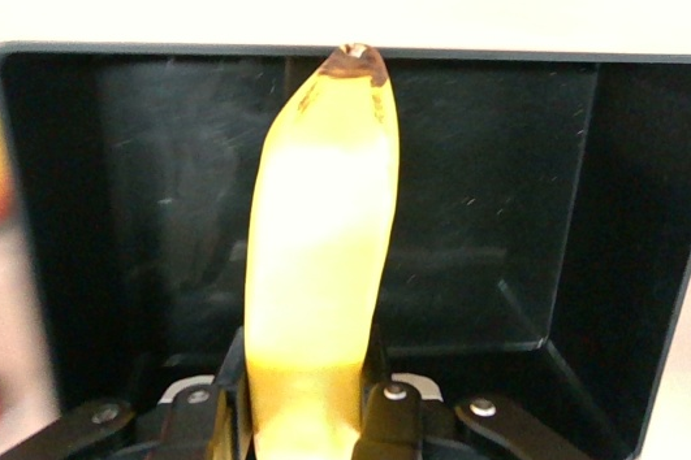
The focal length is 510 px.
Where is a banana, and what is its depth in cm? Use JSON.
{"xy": [319, 276], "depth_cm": 12.3}
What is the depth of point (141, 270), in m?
0.333
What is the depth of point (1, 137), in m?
0.205
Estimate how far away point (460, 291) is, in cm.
36.0
